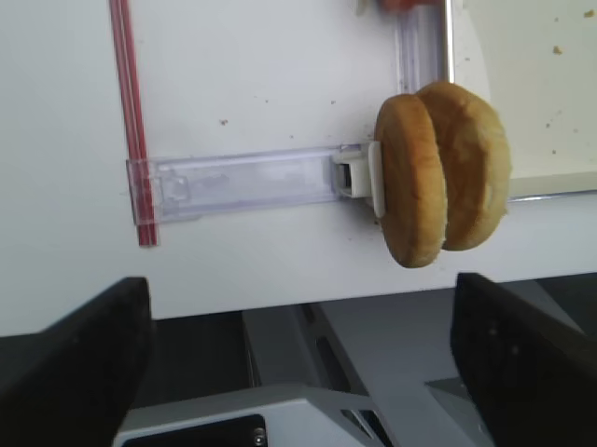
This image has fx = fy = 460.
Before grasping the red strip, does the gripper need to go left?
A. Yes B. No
A
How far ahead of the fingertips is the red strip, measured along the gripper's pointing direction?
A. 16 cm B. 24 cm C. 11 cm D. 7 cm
A
